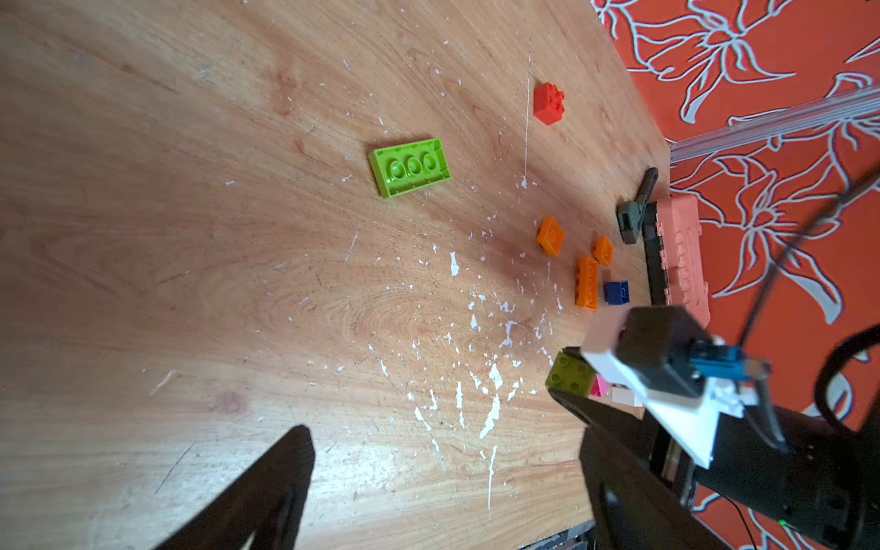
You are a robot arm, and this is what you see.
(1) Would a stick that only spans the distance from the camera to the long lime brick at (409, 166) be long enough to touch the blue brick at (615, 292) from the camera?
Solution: No
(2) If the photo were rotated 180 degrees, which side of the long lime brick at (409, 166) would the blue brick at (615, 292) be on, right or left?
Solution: Left
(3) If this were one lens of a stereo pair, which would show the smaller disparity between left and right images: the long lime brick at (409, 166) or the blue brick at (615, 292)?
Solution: The blue brick
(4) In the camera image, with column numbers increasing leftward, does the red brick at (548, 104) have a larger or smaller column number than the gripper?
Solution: Smaller
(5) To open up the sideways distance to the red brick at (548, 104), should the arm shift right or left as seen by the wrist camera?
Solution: Left
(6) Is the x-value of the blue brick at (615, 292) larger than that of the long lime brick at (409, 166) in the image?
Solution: Yes
